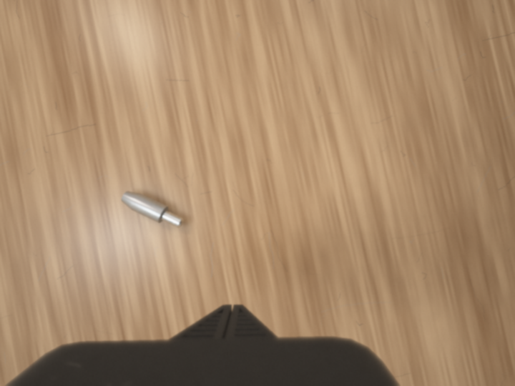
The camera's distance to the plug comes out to 0.16 m.
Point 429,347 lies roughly 0.11 m from the fingertips.
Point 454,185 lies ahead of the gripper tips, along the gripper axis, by 0.04 m.
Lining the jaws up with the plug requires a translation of 0.05 m to the left and 0.04 m up.
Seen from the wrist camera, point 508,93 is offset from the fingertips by 0.14 m to the right.
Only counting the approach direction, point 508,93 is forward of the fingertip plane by 0.04 m.
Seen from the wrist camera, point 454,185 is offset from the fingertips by 0.11 m to the right.
